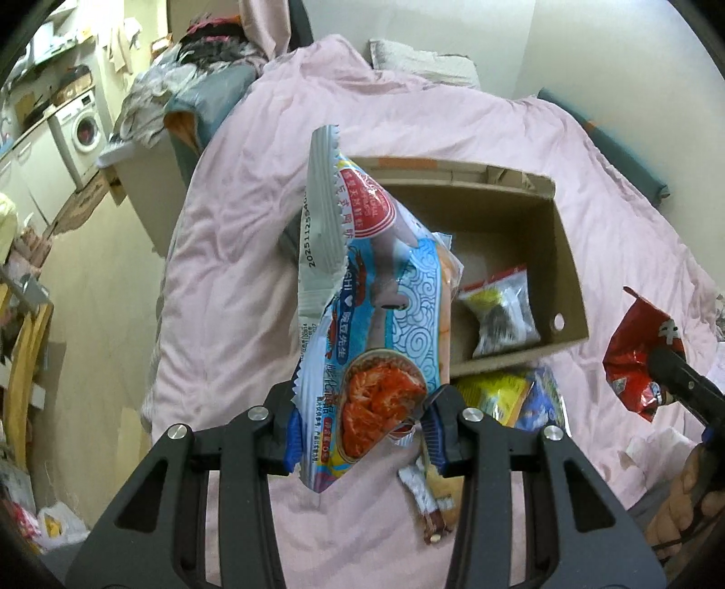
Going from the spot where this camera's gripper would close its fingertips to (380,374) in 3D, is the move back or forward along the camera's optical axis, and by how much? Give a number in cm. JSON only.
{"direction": "back", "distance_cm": 5.4}

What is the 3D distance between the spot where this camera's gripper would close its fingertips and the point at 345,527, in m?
0.198

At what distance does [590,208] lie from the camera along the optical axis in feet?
1.791

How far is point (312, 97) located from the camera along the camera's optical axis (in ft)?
2.055

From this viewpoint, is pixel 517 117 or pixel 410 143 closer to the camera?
pixel 410 143

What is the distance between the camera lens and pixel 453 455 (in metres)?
0.062

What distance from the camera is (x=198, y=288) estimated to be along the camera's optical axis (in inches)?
12.77

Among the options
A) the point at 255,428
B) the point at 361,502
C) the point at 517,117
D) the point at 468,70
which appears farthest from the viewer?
the point at 468,70

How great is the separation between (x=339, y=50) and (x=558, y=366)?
1.072 m

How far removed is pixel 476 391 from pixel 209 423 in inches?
10.36

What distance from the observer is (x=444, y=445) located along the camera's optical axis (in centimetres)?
6.5

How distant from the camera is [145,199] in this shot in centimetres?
63.7

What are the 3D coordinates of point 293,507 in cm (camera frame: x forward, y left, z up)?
(20.2, 6.8, -20.7)

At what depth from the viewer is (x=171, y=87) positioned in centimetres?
44.2

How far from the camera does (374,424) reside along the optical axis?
0.256 ft

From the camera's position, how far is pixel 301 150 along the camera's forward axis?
1.632 feet

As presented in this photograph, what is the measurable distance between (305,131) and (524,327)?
1.830ft

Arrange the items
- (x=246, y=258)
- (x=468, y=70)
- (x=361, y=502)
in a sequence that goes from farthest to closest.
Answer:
1. (x=468, y=70)
2. (x=246, y=258)
3. (x=361, y=502)

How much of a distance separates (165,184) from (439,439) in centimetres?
86.0

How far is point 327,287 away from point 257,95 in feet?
1.957

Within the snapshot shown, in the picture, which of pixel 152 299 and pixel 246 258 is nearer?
pixel 246 258

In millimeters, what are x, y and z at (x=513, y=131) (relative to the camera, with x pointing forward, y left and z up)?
(748, -517, 553)

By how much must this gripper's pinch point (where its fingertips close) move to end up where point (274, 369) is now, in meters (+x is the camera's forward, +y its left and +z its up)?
(0.153, 0.097, -0.050)

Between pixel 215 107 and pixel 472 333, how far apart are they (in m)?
0.549

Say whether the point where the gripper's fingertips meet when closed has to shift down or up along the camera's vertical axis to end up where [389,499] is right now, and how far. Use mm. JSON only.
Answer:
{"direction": "down", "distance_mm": 166}

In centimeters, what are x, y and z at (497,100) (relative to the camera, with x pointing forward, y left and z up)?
(86.2, -55.3, 79.0)

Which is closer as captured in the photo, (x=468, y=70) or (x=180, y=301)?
(x=180, y=301)
